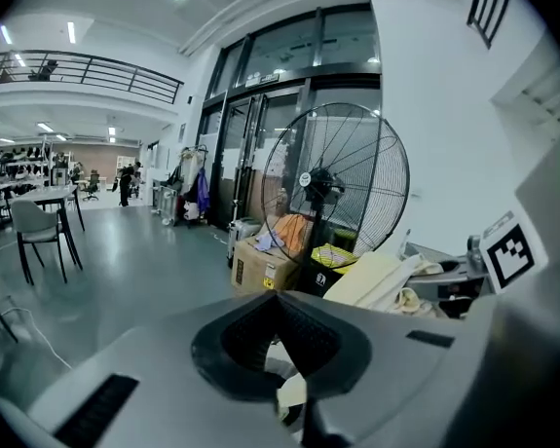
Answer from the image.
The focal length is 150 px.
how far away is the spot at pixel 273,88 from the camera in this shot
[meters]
1.758 meters.
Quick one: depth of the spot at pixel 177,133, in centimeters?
286.0 centimeters.
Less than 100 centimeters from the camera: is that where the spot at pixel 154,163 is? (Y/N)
N.
